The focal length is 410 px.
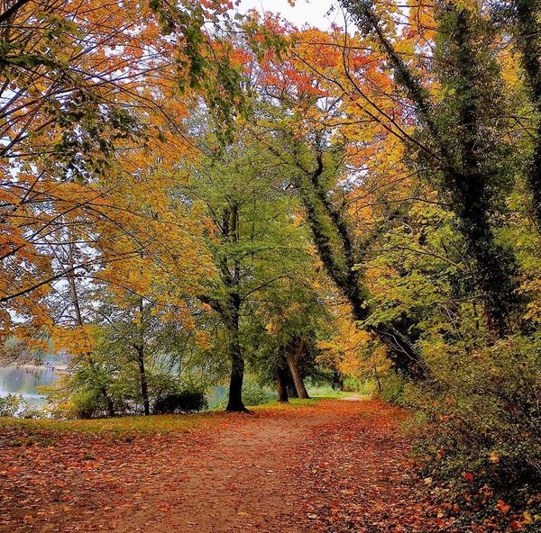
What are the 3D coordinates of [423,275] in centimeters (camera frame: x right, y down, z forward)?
(450, 25, 1200)

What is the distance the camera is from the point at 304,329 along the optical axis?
1873cm

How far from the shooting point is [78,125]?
446cm

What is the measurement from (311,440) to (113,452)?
180 inches

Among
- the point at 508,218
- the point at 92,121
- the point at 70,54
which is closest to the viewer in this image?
the point at 92,121

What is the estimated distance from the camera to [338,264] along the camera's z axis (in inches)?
532

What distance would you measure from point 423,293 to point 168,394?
386 inches

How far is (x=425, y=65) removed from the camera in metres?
8.39

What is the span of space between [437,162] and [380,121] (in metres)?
1.41

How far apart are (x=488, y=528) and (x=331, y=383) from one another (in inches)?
1073

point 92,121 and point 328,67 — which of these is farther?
point 328,67

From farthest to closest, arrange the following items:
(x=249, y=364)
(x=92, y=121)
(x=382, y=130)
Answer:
(x=249, y=364)
(x=382, y=130)
(x=92, y=121)

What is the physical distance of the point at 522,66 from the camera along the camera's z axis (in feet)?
23.5

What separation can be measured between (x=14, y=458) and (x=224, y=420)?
7.06 m

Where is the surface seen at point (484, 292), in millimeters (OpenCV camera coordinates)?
(4251, 510, 8094)

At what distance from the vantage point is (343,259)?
13477mm

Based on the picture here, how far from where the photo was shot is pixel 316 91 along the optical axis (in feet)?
41.1

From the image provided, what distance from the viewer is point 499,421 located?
468cm

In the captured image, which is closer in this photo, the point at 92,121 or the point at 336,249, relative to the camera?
the point at 92,121

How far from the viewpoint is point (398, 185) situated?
1215 cm

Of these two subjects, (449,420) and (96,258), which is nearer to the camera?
(449,420)

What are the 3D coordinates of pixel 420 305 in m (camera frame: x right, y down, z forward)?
(4.13, 1.08, 11.22)

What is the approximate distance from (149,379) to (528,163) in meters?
12.8
